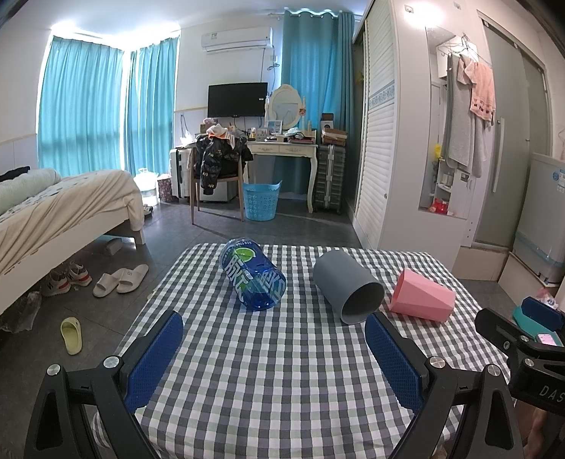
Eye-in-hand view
farther-by the pink faceted cup located at (423, 296) vs the checked tablecloth located at (274, 368) (inches)	2.2
camera range to the grey cup located at (348, 287) (inches)	10.9
farther from viewpoint the wardrobe located at (381, 140) vs the point at (279, 170)	point at (279, 170)
